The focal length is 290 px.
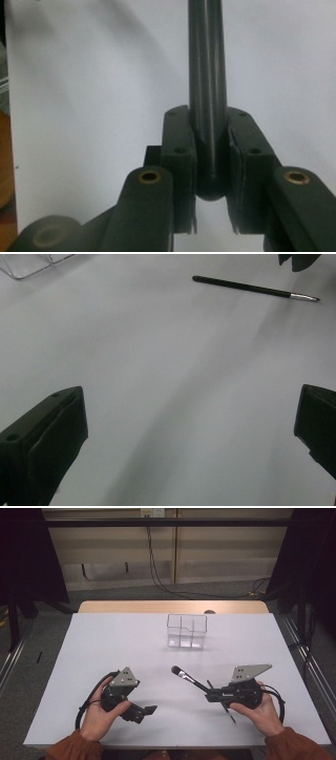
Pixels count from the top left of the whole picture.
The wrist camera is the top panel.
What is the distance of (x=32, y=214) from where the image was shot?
179 mm

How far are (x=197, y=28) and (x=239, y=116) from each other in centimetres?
3.2

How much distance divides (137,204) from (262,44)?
0.20 meters

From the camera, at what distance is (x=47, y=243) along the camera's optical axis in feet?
0.18

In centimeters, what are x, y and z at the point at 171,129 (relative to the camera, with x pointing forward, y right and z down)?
(8.7, 0.1, 0.1)

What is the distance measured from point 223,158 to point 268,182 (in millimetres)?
19

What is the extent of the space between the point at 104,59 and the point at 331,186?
192 millimetres

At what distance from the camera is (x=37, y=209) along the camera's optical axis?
18.0cm

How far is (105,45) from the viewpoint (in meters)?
0.26

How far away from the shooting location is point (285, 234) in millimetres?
62

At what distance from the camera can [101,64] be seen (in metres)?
0.25

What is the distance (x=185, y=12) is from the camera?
0.875 feet

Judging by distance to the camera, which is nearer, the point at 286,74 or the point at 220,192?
the point at 220,192

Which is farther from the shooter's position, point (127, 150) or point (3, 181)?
point (3, 181)

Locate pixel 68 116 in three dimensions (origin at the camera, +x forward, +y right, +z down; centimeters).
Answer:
(22.0, -7.4, -0.7)

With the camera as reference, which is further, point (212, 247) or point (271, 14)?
point (271, 14)

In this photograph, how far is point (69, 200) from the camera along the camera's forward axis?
180 millimetres
